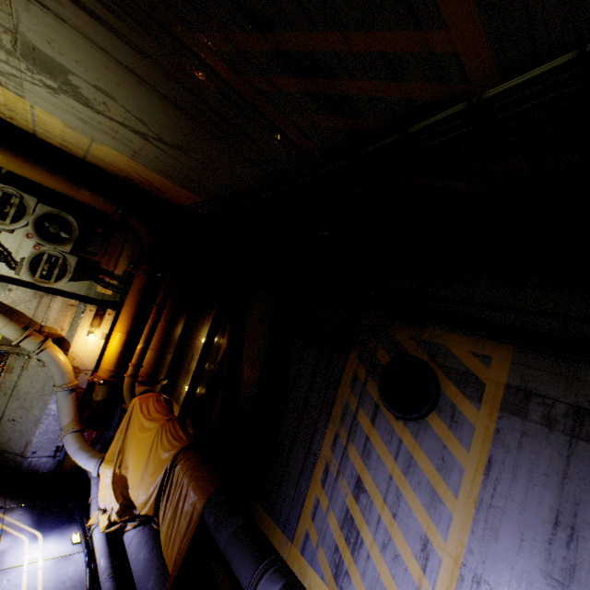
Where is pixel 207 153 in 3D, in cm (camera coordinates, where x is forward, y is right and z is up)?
(452, -133, 217)

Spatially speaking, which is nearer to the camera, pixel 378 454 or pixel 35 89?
pixel 378 454

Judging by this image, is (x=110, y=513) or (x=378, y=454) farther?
(x=110, y=513)

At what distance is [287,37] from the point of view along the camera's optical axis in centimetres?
228

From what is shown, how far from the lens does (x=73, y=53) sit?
3.27 meters

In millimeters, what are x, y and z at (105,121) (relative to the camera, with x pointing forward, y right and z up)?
(4559, -2927, 2685)

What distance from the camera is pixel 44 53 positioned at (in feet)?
11.2

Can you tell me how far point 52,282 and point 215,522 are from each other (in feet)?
19.3

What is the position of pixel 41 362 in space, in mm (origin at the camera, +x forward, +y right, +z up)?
(6883, -5926, -1581)

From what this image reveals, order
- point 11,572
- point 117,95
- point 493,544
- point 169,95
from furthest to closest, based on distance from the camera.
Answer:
point 11,572 → point 117,95 → point 169,95 → point 493,544

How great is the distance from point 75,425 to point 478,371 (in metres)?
7.95

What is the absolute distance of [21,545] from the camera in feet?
16.8

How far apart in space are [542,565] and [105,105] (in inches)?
282

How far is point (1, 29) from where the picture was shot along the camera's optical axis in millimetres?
3262

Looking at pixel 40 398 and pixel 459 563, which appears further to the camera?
pixel 40 398

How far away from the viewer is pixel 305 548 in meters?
4.27

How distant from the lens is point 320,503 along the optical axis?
4.32 m

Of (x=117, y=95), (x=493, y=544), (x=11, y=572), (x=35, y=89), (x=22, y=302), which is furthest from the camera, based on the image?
(x=22, y=302)

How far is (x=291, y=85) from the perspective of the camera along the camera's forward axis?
2.72m

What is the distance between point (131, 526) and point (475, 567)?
568cm

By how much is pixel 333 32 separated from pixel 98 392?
331 inches

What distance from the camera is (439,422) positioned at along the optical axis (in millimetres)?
3547

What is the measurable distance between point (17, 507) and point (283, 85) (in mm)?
8719
